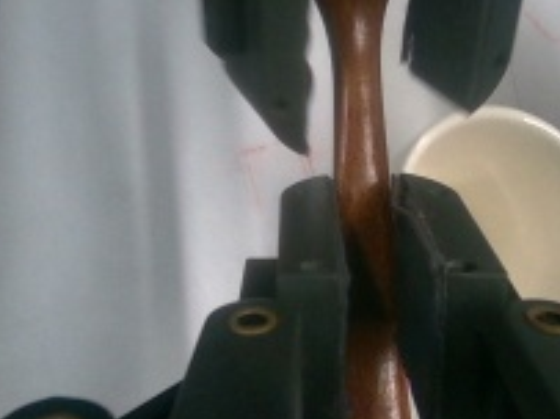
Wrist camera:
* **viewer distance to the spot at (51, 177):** 20.1 cm
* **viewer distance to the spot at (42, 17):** 21.5 cm
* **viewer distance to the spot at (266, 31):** 7.9 cm
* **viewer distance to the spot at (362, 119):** 9.8 cm
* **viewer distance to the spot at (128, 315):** 19.4 cm
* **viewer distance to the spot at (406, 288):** 8.6 cm
